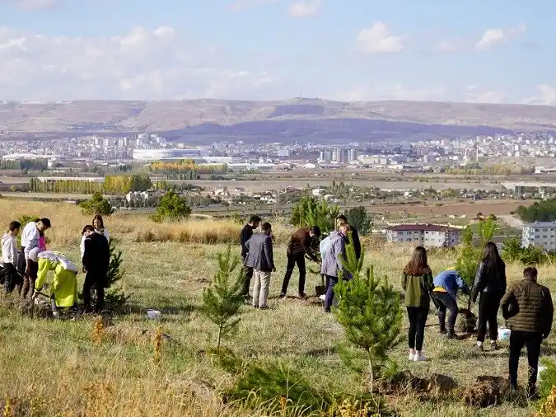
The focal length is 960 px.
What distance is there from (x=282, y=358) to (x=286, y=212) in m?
65.1

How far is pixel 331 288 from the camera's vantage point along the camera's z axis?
14630 mm

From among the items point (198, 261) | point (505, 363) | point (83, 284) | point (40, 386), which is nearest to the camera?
point (40, 386)

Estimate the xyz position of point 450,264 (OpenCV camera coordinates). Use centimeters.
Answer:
(434, 140, 2411)

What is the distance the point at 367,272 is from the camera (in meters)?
9.95

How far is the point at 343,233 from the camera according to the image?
14.0 metres

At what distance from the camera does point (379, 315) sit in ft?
32.8

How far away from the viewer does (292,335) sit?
12983 millimetres

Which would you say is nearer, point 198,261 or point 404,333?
point 404,333

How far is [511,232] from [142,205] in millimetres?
28451

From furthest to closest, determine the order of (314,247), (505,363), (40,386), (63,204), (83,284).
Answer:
1. (63,204)
2. (314,247)
3. (83,284)
4. (505,363)
5. (40,386)

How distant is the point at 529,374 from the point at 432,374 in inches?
43.2

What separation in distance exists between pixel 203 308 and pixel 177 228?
18983 mm

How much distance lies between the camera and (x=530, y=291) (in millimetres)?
10168

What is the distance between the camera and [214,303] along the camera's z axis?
1152 cm

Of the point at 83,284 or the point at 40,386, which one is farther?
the point at 83,284

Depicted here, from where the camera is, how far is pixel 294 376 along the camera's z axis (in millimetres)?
7159

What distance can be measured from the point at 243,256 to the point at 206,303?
4.62 metres

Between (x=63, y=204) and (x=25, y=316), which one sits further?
(x=63, y=204)

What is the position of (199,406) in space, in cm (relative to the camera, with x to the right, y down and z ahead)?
(-50, 128, 616)

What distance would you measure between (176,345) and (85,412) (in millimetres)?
5628

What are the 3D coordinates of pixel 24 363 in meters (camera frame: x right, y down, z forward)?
(-2.33, 1.42, 8.77)

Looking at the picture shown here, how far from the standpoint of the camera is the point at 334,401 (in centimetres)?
606
